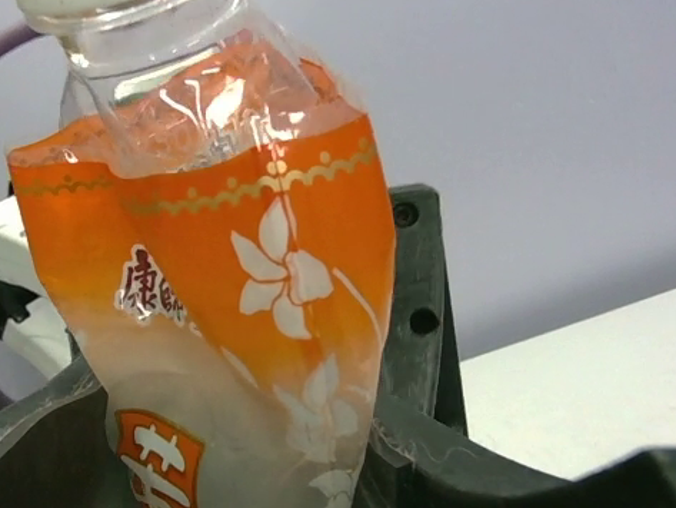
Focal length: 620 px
Which one is deeper in the image, the point at (82,480) or the point at (406,341)?
The point at (406,341).
Distance of the point at (295,30) from camera < 52 centimeters?
No.
Any idea how far the point at (263,261) is from the point at (82,480)?
5.2 centimeters.
Which object lies further away from the lens, the point at (219,9) or the point at (606,88)?
The point at (606,88).
